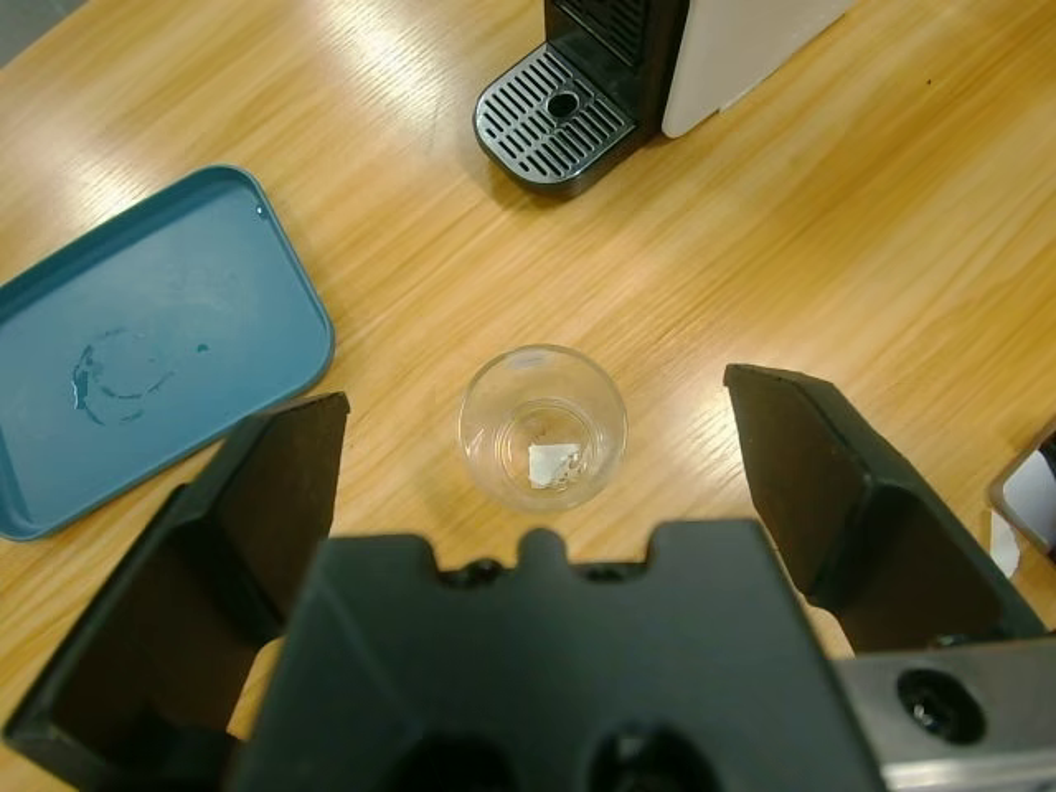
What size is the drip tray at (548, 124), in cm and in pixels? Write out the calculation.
Physical size ≈ 8.5 cm
Edge pixels: (499, 79), (600, 175)
Apparent size = √((600 − 499)² + (175 − 79)²) = 139 px
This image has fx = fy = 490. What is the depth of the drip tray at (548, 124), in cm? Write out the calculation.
Depth = focal length × physical size / apparent size = 490 × 8.5 / 139 = 30.0 cm
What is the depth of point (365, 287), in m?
0.308
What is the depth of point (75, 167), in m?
0.337
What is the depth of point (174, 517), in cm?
7.1
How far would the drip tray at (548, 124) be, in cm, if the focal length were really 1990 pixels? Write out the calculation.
Depth = focal length × physical size / apparent size = 1990 × 8.5 / 139 = 121.7 cm
